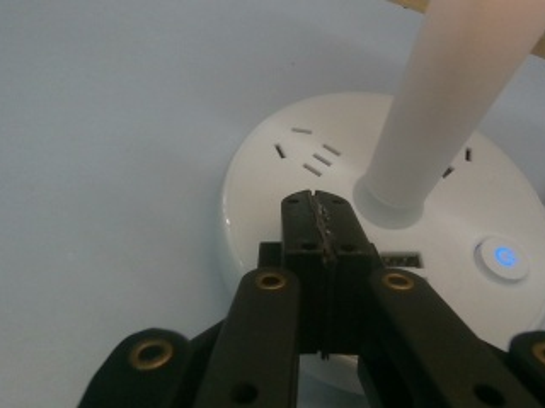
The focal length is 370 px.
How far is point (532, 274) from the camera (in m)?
0.116
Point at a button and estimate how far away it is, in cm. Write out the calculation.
Pixel: (503, 260)
Edge pixels: (478, 248), (528, 268)
Apparent size = sqrt((528 - 478)^2 + (268 - 248)^2) = 54 px
Real size: about 1.6 cm
Distance = focal length * real size / apparent size = 370 * 1.6 / 54 = 11.0 cm
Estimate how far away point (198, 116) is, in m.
0.186
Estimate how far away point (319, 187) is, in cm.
13.0
